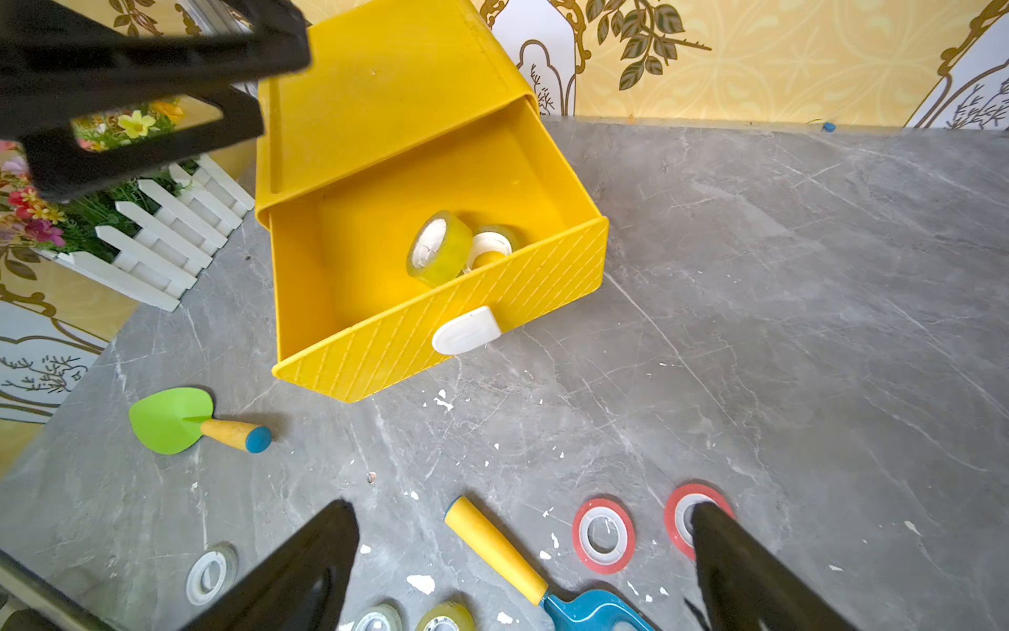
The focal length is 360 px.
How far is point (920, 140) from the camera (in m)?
0.427
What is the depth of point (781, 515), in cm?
28.7
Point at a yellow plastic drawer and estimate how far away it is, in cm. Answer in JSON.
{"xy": [373, 334], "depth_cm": 17.9}
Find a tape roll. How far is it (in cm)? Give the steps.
Position in the image: (611, 561)
Edge pixels: (573, 539), (634, 533)
Size in the image = sqrt((634 - 573)^2 + (539 - 533)^2) = 61 px
Actual size ≈ 5.0 cm
Distance from the camera = focal length * actual size / size in the image = 360 * 5.0 / 61 = 29.5 cm
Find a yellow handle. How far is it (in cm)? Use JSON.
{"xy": [464, 518], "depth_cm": 30.1}
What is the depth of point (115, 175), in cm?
13.7
